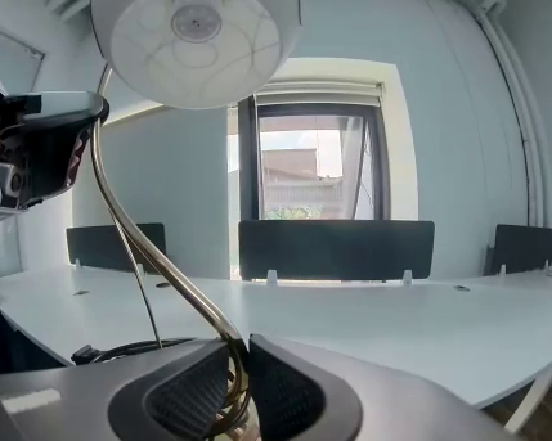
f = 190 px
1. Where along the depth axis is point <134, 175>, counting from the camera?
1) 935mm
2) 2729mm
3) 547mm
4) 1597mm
1)
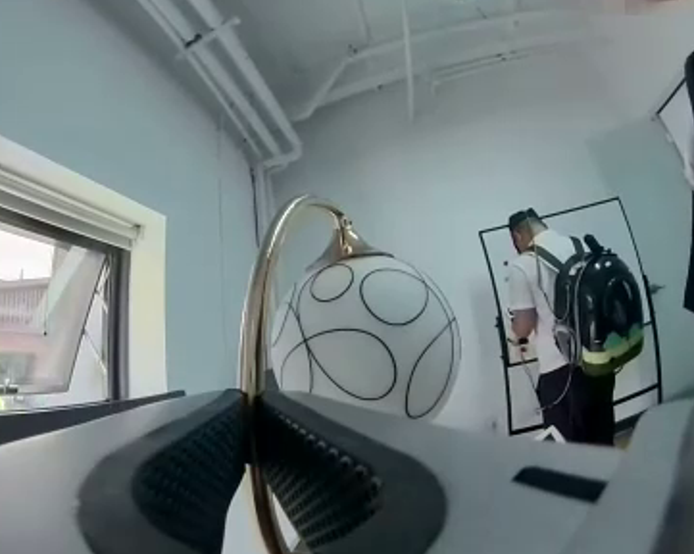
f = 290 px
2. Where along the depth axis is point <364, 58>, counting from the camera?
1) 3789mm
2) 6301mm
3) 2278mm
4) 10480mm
3)
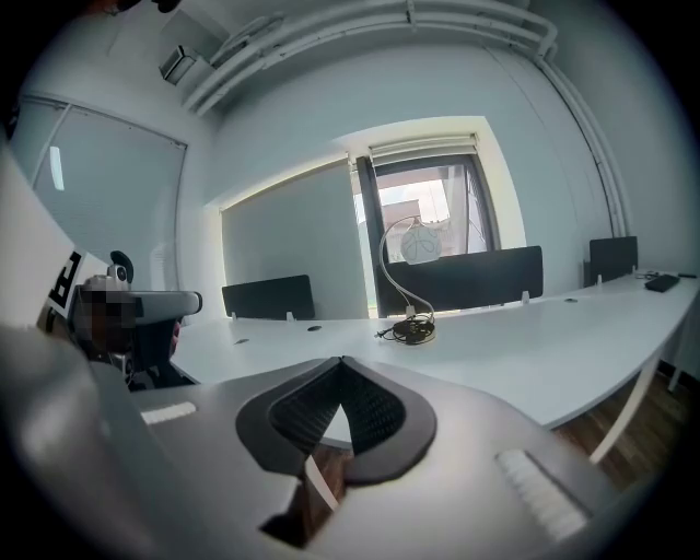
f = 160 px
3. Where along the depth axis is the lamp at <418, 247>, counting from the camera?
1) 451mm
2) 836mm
1)
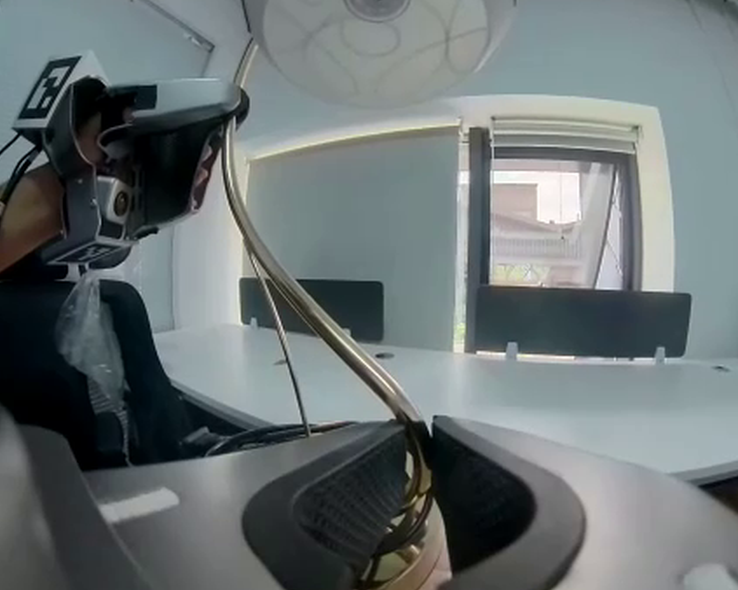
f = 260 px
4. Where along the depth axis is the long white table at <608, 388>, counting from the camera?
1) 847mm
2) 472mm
2)
